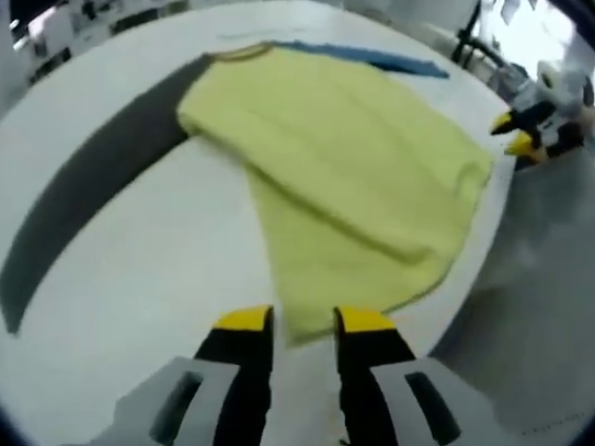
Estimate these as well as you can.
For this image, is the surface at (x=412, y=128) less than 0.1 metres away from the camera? no
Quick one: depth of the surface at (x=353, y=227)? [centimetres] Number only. 16.7
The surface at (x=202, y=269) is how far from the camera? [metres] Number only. 0.142
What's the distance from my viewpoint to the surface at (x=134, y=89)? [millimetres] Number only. 241
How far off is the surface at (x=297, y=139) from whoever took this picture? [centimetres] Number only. 20.6
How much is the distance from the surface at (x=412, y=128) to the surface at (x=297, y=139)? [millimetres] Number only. 153
